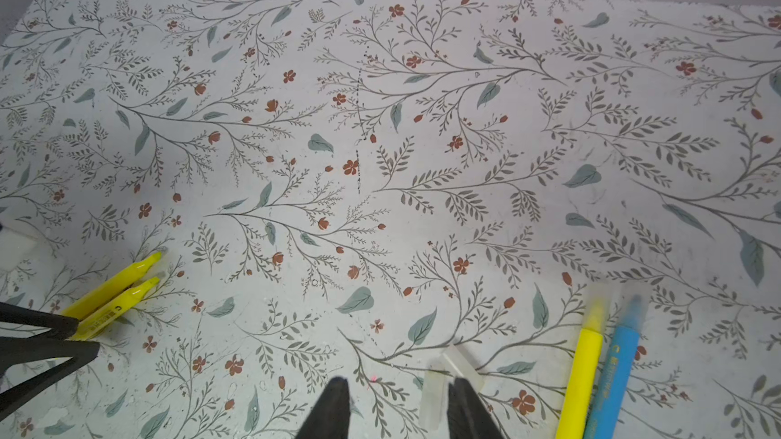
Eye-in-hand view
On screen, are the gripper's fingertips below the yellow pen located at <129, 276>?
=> Yes.
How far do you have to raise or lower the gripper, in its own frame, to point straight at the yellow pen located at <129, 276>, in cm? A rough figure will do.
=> The TCP, moving up or down in the gripper frame to center on the yellow pen located at <129, 276>, needs to go 9cm down.
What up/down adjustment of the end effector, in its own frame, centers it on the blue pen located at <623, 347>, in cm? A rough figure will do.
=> The up/down move of the end effector in its own frame that lines it up with the blue pen located at <623, 347> is 9cm down.
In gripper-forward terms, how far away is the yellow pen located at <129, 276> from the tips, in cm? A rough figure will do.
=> The axial distance from the jaws to the yellow pen located at <129, 276> is 19cm.
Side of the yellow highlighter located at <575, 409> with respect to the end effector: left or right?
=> Aligning the TCP with the yellow highlighter located at <575, 409> requires a shift to the right.
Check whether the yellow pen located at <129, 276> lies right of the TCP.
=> no
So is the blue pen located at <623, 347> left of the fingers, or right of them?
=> The lateral correction needed for the blue pen located at <623, 347> is to the right.
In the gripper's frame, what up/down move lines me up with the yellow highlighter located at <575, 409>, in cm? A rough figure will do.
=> The TCP, moving up or down in gripper coordinates to center on the yellow highlighter located at <575, 409>, needs to go 12cm down.
